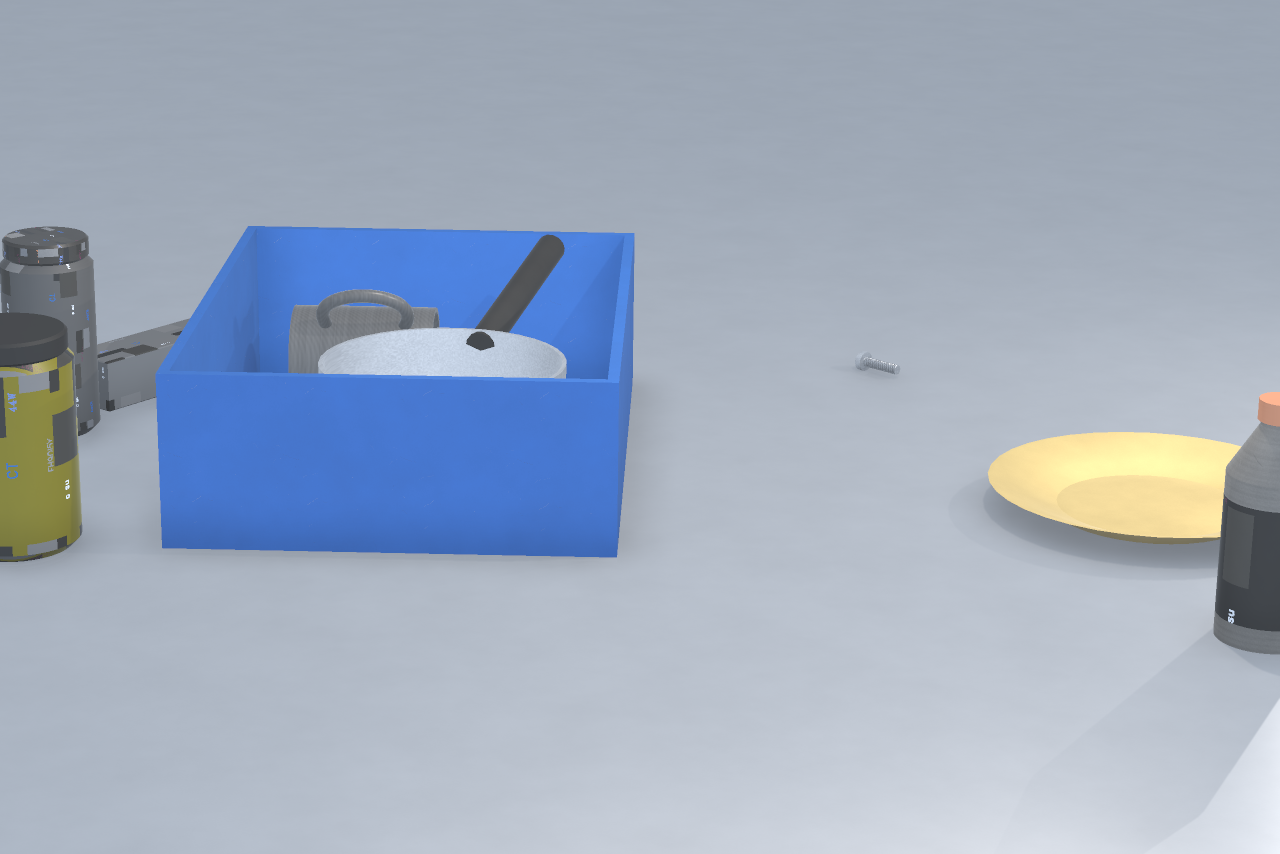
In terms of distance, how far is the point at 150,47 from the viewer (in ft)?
11.98

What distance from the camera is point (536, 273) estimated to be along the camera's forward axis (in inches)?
86.16

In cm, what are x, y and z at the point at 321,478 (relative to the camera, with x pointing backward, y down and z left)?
(-192.8, 3.4, 20.8)

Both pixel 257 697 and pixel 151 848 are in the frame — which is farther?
pixel 257 697

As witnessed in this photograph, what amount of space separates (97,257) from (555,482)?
0.88 metres

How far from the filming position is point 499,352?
2.10 meters

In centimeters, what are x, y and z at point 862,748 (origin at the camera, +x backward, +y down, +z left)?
(-165.2, 18.0, -12.5)

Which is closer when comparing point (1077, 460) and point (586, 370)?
point (1077, 460)

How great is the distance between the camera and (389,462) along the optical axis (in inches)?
75.74

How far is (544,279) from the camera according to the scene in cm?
220.1

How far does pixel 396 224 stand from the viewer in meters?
2.80

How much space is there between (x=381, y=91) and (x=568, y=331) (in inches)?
46.28

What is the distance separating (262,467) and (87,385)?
0.29 m

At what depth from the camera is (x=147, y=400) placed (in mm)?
2257

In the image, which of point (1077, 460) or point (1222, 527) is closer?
point (1222, 527)

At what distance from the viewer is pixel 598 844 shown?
153.1 centimetres

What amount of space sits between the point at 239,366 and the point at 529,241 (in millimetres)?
246
